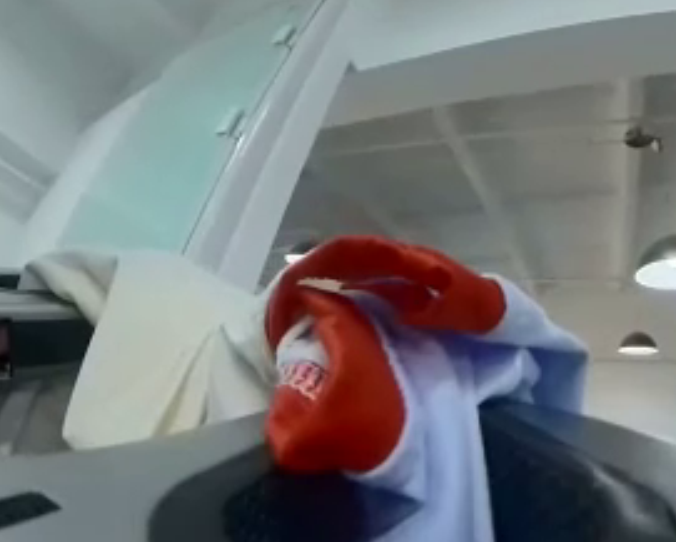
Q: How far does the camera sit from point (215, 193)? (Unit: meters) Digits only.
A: 0.806
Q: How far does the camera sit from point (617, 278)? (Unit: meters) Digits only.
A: 4.371
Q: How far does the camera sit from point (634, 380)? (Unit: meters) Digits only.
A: 4.140
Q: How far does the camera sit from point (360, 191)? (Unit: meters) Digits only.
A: 4.339
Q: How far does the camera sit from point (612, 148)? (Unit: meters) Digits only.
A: 2.525
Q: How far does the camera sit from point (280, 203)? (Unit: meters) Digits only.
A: 0.905
